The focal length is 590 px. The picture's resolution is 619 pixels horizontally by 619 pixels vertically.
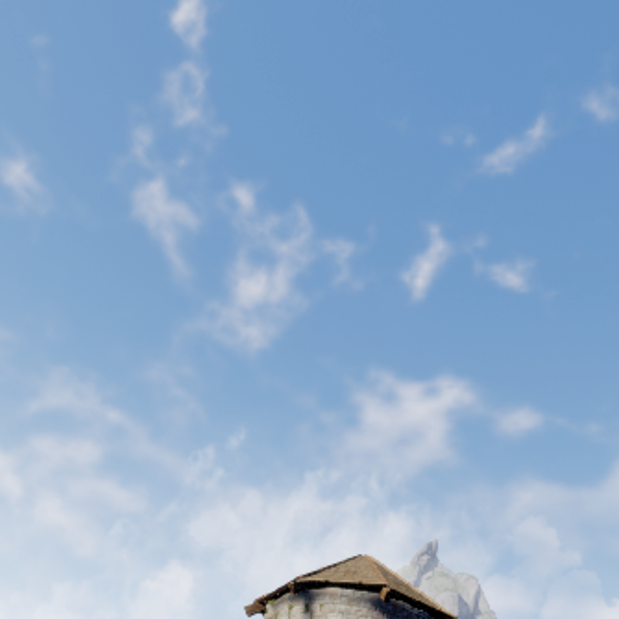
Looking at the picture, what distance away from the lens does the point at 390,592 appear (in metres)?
14.2

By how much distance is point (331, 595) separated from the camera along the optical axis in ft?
48.9

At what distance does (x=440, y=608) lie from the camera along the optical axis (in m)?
15.4

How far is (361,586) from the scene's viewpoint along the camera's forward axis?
1476 centimetres

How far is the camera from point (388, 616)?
47.5 feet

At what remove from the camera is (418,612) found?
48.9 feet

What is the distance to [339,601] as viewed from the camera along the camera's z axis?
14.7 metres

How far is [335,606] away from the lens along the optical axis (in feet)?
48.0

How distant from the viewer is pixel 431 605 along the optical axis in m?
15.3
